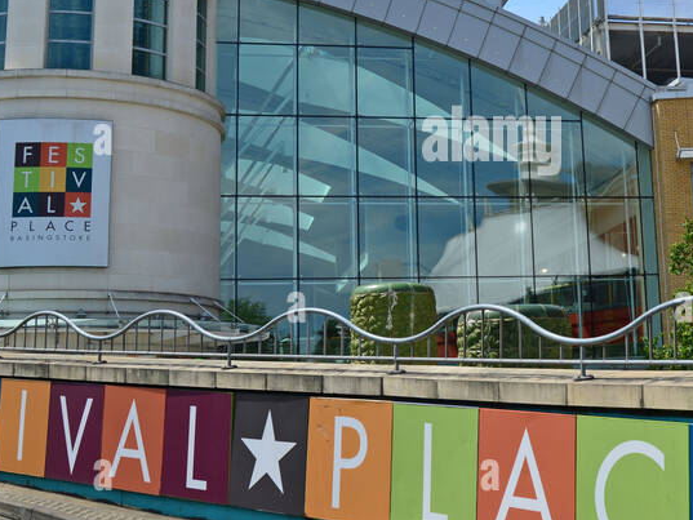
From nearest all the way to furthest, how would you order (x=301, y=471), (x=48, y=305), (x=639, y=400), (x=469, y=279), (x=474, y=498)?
(x=639, y=400) < (x=474, y=498) < (x=301, y=471) < (x=48, y=305) < (x=469, y=279)

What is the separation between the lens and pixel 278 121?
29.4 meters

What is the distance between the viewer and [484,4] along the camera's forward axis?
99.1 ft

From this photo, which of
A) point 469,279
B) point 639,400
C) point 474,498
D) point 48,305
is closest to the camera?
point 639,400

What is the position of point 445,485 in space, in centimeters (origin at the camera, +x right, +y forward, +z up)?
(89, 911, -198)

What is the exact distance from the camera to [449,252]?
95.3 ft

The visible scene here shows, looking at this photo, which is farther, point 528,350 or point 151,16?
point 151,16

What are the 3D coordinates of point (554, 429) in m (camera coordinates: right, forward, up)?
(1.64, 7.99, -1.33)

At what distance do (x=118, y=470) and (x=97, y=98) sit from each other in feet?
42.0

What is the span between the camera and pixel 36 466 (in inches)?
573

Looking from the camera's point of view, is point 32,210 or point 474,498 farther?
point 32,210

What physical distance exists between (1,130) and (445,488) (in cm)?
1763

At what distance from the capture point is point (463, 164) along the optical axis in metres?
29.7

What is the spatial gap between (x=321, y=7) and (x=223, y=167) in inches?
225

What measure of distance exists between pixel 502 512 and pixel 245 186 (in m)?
21.3

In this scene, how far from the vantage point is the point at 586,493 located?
7.79 m

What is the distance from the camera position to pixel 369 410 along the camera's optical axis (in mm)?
9915

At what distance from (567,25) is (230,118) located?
1883 centimetres

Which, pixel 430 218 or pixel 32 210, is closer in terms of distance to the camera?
pixel 32 210

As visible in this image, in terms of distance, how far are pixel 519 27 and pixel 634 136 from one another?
15.9 ft

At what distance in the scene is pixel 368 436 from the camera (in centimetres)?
992

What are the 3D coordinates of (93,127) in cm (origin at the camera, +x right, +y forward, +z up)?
(-557, 2381, 300)

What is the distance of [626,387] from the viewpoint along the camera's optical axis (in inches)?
296
